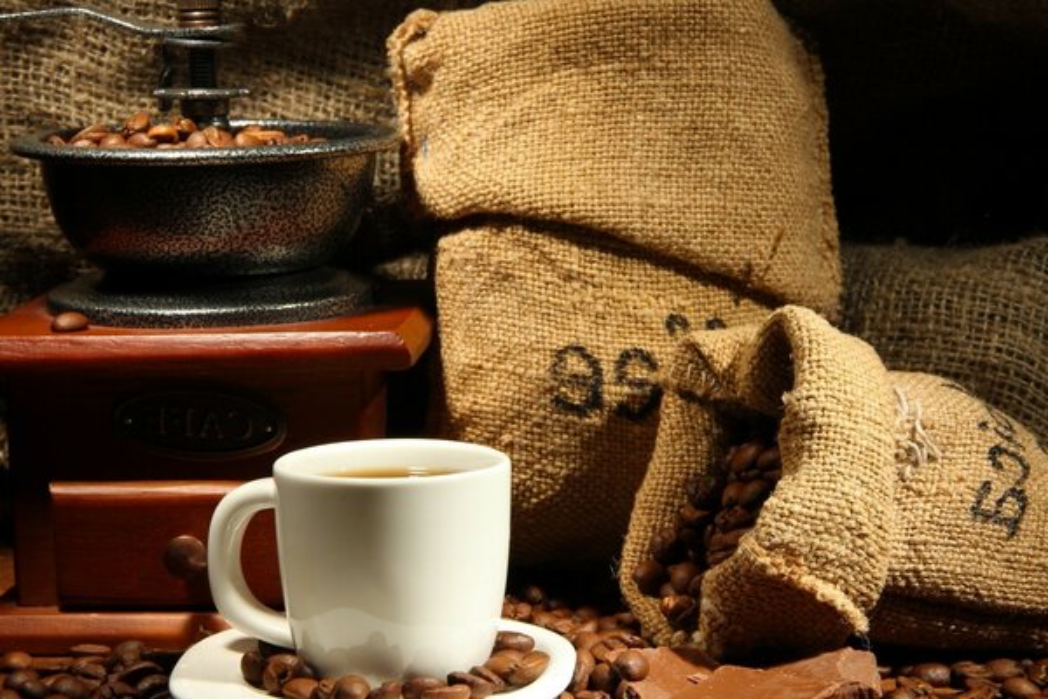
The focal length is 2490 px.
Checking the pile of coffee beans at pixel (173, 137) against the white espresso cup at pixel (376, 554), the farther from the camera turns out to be the pile of coffee beans.
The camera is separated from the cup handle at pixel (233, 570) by 72 cm.
